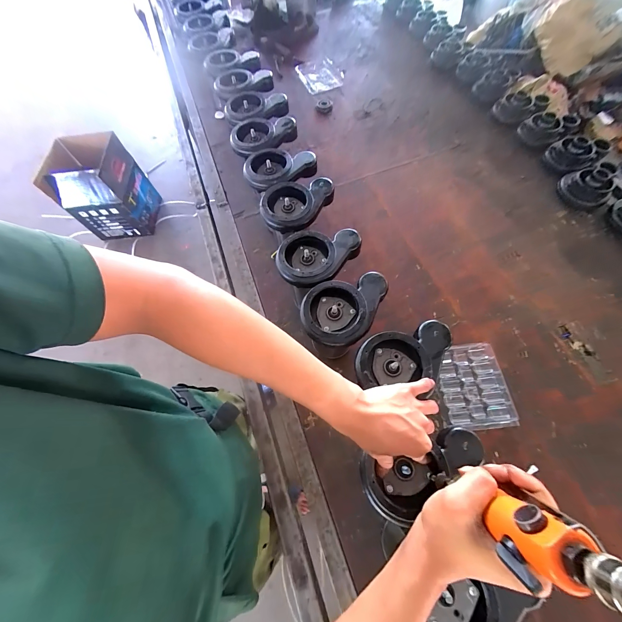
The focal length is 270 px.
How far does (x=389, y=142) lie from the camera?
0.916 meters

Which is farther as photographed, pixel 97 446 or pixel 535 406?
pixel 535 406

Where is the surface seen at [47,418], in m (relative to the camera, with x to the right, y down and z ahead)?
(-0.185, 0.075, 0.189)

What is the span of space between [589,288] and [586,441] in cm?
37.2

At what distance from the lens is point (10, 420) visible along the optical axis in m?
0.171

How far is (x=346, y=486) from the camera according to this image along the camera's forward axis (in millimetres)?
520

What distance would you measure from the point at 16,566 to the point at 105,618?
0.255 feet

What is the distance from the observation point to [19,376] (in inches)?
7.25

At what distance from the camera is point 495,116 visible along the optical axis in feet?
2.939

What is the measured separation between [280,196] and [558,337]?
2.331ft

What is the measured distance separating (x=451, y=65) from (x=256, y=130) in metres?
0.933

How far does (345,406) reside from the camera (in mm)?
293

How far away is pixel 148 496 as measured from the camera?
9.52 inches

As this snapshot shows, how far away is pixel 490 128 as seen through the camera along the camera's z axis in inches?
35.98

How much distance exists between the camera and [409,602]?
0.226 metres

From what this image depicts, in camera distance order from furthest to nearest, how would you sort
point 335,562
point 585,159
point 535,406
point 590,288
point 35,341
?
point 585,159 → point 590,288 → point 535,406 → point 335,562 → point 35,341

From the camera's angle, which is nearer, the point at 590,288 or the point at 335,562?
the point at 335,562

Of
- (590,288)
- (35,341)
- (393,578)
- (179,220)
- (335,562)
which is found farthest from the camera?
(179,220)

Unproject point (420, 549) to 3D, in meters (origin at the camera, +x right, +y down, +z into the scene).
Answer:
(0.099, 0.215, 0.243)

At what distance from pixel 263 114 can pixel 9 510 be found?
0.878m

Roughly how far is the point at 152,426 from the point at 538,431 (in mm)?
678

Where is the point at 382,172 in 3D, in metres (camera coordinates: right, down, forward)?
(0.230, -0.445, 0.866)

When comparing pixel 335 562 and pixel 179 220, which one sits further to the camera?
pixel 179 220
